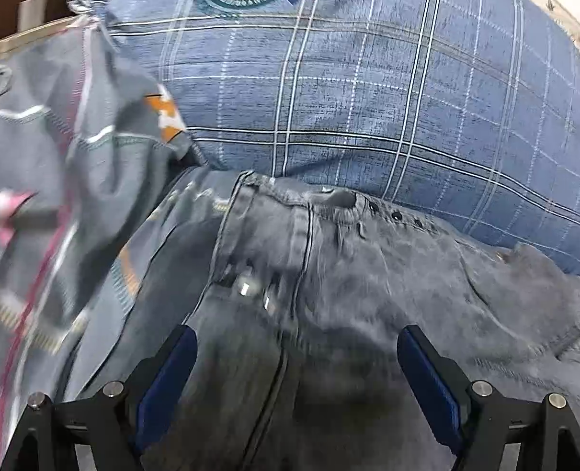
Between the blue checked pillow @ 392,89 and the grey denim pants @ 345,305, the one that lies farther from the camera is the blue checked pillow.
Measured from the camera, point 368,84 is 310 mm away.
Between the grey denim pants @ 345,305 and point 508,304, the distance is 181 mm.
Between point 528,136 and point 471,313, the one more in the foreground is point 471,313.
The blue checked pillow @ 392,89 and point 181,168 sit about 273 mm from each other.
